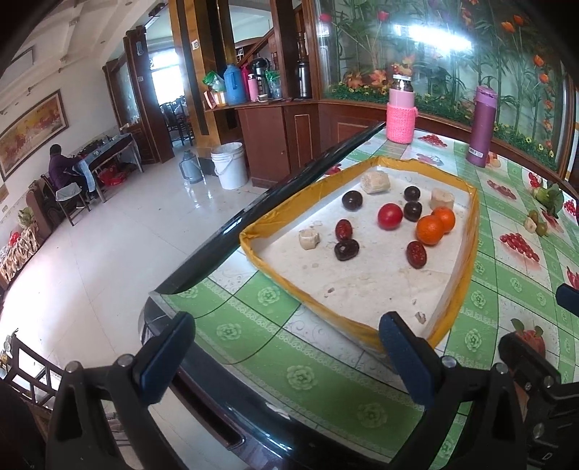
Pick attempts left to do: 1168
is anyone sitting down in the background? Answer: Yes, on the left.
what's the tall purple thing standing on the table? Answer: It's a purple bottle with a lid.
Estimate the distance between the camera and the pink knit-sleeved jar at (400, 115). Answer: Estimated at 42.1 cm.
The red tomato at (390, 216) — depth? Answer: Depth: 23.3 cm.
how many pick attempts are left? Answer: There are 1168 pick attempts left.
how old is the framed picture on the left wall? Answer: I can't tell the picture's age from a photo.
